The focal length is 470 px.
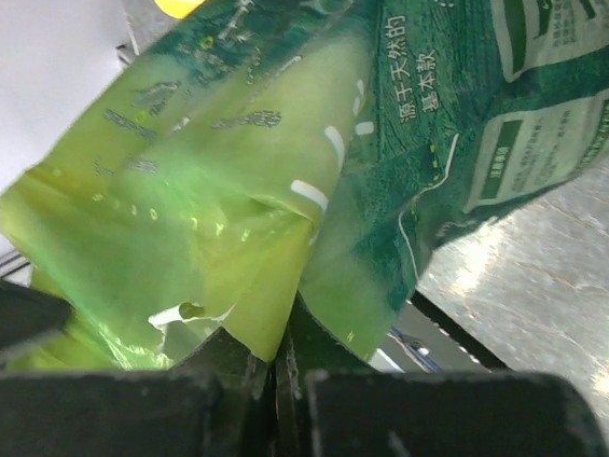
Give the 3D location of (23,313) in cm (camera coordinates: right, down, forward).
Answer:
(-11.4, 3.4, 18.2)

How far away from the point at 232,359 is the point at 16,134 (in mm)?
768

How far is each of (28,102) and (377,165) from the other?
0.723m

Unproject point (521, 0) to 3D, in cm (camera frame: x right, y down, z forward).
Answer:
(6.5, -6.9, 14.2)

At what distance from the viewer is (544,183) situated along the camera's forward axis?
7.03 inches

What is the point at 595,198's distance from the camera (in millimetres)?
249

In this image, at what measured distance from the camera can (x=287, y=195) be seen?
10.6 cm

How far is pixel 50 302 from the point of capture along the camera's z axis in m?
0.183

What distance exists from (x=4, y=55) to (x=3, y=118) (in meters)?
0.094

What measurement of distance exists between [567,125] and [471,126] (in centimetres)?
4.1

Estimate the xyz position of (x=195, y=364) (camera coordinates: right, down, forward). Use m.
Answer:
(-0.019, 0.023, 0.079)

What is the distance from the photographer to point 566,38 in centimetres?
15.1

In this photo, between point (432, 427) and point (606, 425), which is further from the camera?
point (606, 425)

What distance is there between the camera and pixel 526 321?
336 mm

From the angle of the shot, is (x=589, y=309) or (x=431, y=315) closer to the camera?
(x=589, y=309)

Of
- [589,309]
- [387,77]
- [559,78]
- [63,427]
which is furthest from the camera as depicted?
[589,309]

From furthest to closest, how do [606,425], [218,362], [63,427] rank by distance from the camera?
[606,425] > [218,362] > [63,427]

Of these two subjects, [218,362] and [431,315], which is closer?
[218,362]

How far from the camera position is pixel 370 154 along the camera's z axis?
128mm

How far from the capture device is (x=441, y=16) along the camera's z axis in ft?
0.430

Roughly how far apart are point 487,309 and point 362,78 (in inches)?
11.35

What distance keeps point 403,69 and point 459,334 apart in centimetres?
33.1

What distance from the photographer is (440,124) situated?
5.38 inches
